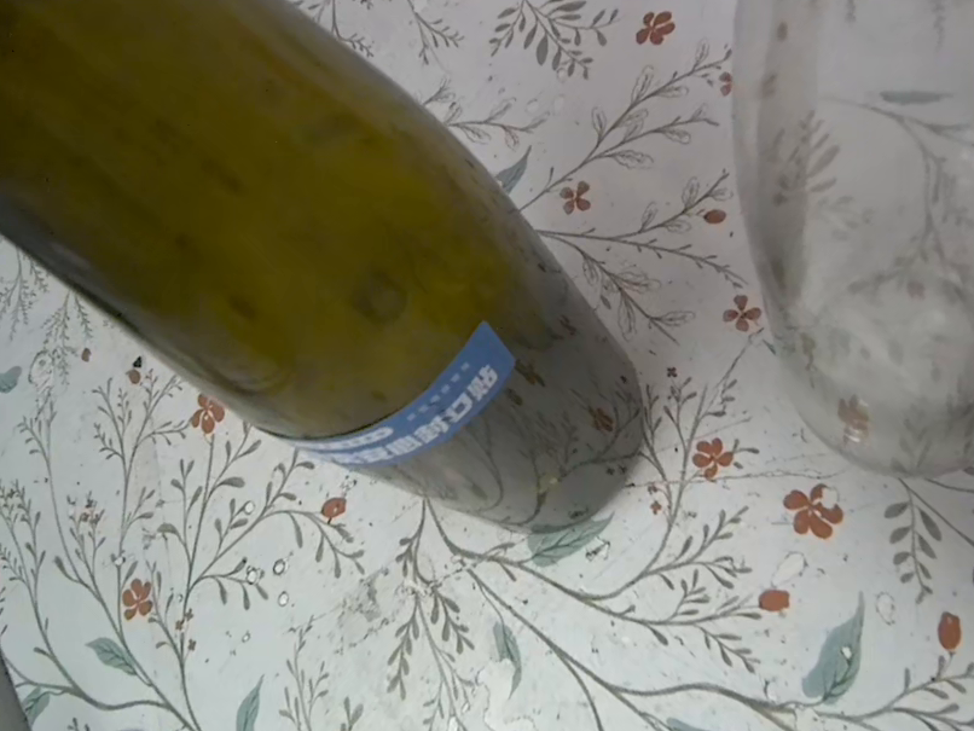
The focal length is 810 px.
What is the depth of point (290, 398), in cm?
15.3
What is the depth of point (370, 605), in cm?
30.5
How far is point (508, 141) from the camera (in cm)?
35.7
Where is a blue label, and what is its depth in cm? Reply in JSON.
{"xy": [432, 401], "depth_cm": 16.9}
